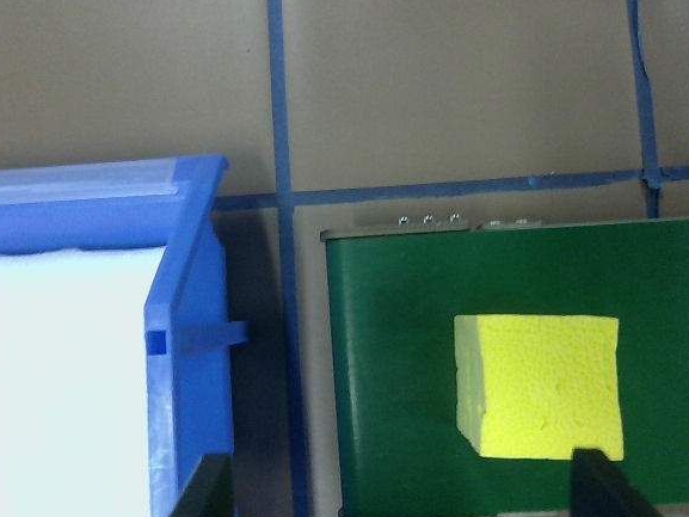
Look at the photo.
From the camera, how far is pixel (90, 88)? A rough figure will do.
39cm.
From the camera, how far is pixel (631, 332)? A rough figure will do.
28cm.
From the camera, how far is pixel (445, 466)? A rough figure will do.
28cm.
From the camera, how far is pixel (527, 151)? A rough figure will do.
36cm.
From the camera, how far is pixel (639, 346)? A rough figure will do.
28cm.
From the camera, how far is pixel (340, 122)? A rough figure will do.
37cm.
